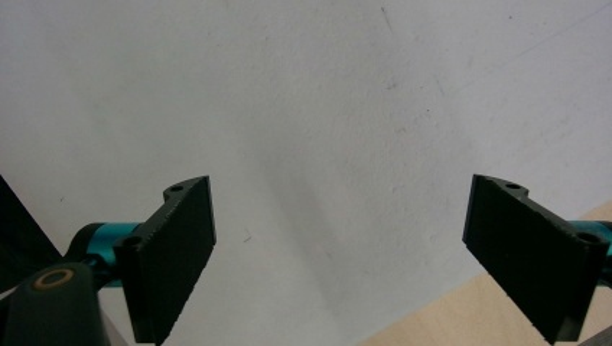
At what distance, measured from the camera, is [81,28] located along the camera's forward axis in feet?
0.562

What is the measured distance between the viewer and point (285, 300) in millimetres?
208

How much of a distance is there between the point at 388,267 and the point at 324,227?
2.14 inches

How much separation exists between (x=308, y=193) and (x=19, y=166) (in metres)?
0.168

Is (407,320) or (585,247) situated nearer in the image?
(585,247)

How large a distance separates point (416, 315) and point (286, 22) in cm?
21.9

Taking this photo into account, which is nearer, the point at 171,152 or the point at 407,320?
the point at 171,152

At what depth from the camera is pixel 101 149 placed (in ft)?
0.597

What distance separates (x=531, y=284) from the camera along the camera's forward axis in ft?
0.245

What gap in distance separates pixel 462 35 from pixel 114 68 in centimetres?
21.1

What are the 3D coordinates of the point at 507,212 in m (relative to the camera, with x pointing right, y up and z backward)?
(0.054, -0.011, -0.083)

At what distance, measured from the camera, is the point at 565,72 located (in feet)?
0.688

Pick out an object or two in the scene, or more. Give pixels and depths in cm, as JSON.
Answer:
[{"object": "white sheet", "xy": [289, 87], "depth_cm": 18.9}]

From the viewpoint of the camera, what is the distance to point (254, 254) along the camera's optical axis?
0.660 ft

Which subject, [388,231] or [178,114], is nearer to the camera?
[178,114]

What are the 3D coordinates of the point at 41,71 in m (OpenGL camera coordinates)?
(-0.146, 0.056, -0.172)

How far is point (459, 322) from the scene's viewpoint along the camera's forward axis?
0.780ft

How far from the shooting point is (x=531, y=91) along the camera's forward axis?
0.209 m
